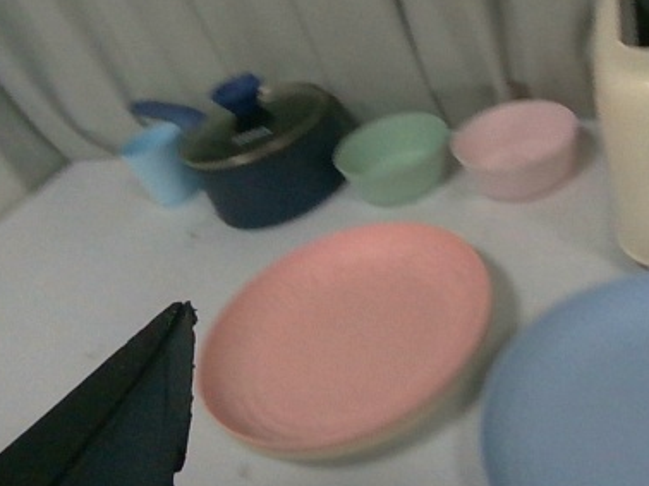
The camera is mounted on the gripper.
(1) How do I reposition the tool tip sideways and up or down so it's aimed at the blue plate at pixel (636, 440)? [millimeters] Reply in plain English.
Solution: You point straight at the blue plate at pixel (636, 440) after moving 132 millimeters right and 268 millimeters down.
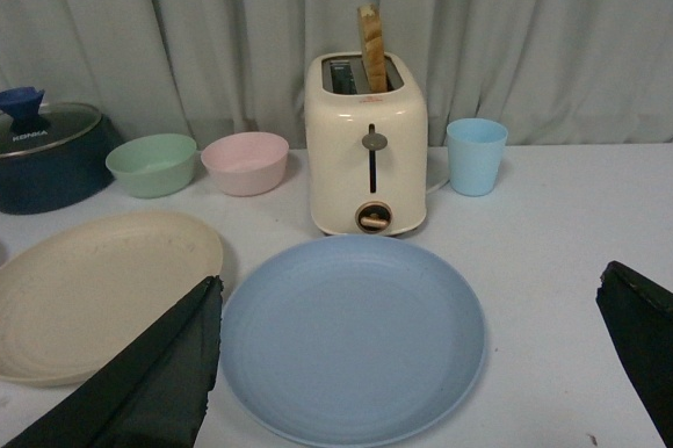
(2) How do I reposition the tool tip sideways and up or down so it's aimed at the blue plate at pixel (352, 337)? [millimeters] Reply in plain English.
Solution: You point straight at the blue plate at pixel (352, 337) after moving 11 millimeters left and 257 millimeters down.
